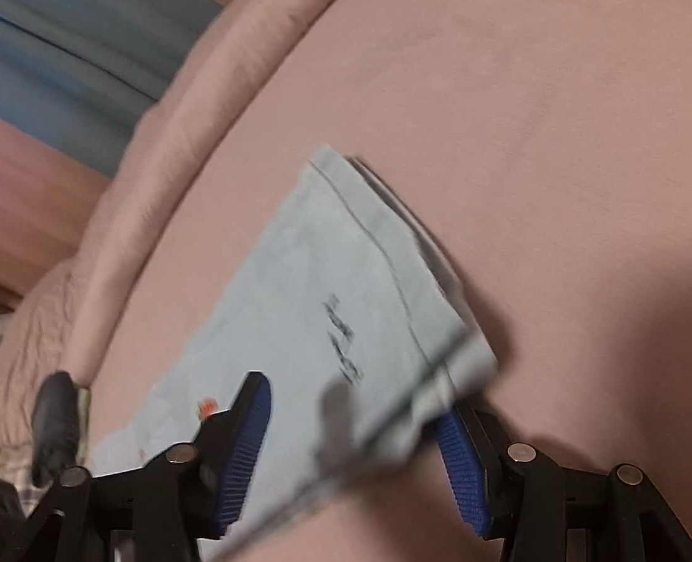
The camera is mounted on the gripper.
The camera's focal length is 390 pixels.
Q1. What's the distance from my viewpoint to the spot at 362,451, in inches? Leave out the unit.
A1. 4.6

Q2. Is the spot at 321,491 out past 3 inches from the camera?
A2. yes

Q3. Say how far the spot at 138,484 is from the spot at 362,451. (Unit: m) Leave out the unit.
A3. 0.075

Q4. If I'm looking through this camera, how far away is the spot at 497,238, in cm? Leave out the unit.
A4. 12.1

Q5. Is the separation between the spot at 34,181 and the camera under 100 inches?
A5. yes

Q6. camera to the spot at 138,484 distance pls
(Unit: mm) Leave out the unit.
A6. 63

